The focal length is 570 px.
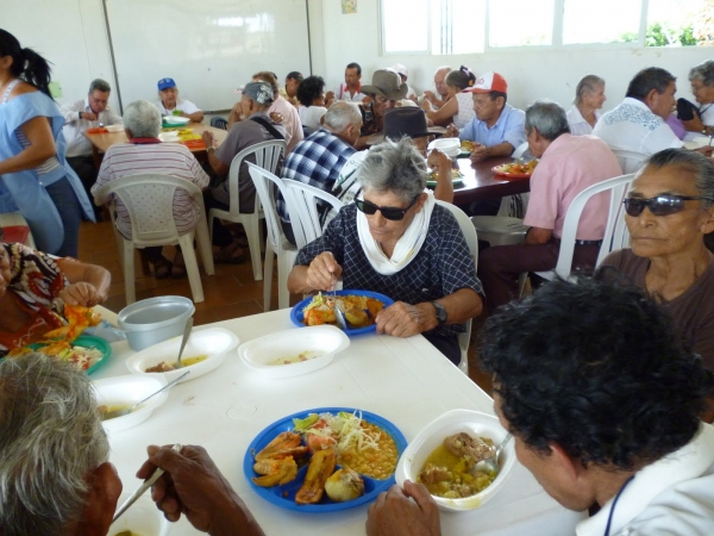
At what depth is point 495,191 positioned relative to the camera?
329 cm

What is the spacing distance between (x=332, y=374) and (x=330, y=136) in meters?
2.14

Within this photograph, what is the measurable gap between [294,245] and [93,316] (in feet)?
5.89

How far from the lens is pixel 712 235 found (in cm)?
222

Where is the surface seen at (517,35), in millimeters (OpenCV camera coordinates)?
(1684, -2447, 6008)

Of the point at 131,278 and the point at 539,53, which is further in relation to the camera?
the point at 539,53

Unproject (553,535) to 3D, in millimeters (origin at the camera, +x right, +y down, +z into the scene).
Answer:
(350, 474, 1014)

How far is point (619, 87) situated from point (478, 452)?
4.87 metres

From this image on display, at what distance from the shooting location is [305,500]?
1.03 m

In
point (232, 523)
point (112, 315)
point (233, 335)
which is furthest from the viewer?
point (112, 315)

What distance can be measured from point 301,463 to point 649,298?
28.0 inches

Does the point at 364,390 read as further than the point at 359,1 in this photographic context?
No

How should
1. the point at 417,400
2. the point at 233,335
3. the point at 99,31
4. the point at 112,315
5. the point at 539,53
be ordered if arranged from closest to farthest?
the point at 417,400
the point at 233,335
the point at 112,315
the point at 539,53
the point at 99,31

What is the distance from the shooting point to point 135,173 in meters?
3.69

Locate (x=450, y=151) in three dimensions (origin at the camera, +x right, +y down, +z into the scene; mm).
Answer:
(650, -807, 3973)

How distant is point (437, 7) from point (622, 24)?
259 cm

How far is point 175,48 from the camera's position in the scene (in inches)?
318

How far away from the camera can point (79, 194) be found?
124 inches

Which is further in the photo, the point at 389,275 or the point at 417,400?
the point at 389,275

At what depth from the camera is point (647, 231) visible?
1.72 m

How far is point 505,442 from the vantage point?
1134 mm

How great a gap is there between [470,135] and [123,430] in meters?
4.12

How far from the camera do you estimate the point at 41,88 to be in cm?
283
